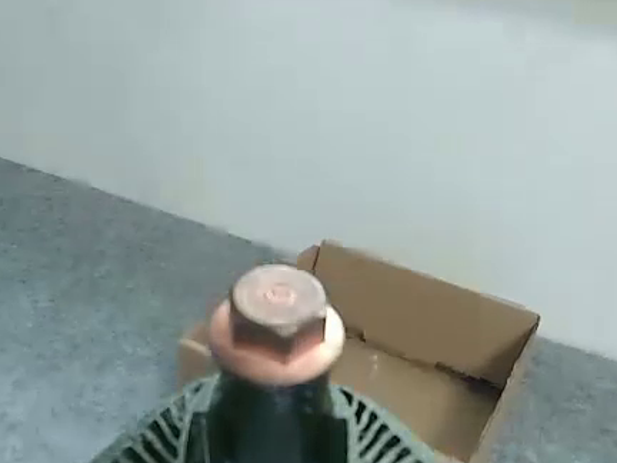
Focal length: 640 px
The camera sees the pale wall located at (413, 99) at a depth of 45.5 centimeters.
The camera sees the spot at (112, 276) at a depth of 46.4 centimeters.
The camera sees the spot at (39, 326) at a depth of 39.8 centimeters.
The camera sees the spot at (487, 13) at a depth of 41.6 centimeters.
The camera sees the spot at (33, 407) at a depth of 33.4 centimeters.
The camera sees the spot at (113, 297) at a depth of 43.9 centimeters.
